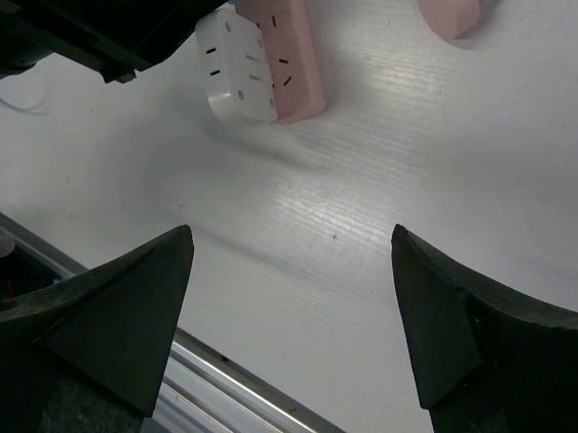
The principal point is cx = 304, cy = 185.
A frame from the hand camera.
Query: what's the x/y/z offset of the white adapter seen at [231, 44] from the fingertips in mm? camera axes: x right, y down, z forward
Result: (-36, -100, 81)
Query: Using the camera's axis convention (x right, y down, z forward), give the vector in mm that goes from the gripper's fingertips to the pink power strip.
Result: (-11, -136, 118)
